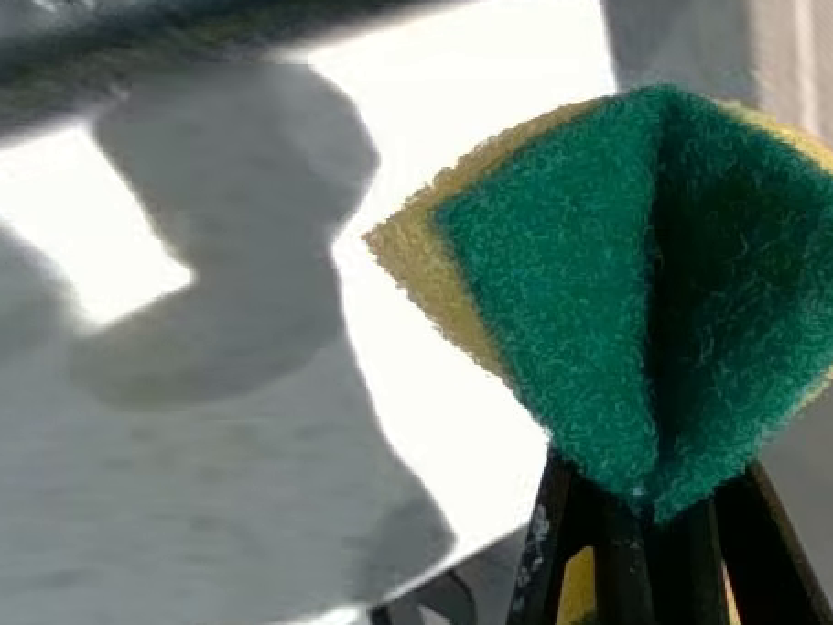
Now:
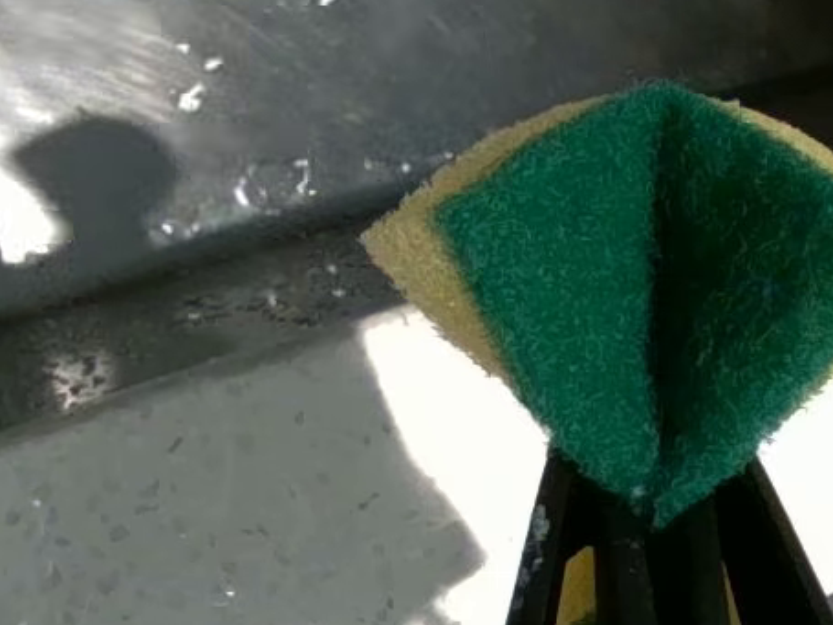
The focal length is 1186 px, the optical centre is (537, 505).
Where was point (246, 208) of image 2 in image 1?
out of view
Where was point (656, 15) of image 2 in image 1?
out of view
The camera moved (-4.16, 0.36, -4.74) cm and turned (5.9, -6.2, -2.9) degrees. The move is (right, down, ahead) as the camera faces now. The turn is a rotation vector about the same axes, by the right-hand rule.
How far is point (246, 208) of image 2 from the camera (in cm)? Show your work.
Match in image 1: out of view, so can't triangulate
Depth ≈ 42.6 cm
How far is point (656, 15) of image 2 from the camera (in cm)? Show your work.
Match in image 1: out of view, so can't triangulate
Depth ≈ 49.4 cm
